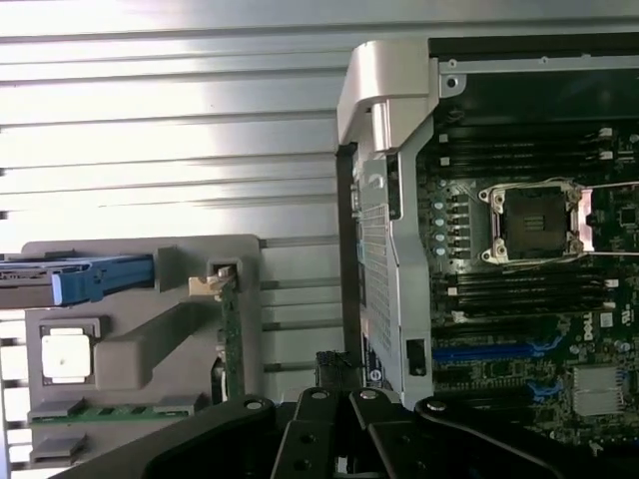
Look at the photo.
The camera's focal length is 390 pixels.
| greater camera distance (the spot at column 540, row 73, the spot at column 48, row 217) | spot at column 48, row 217 |
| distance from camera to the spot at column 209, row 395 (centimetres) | 37.0 |
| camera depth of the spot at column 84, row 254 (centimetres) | 36.1 |
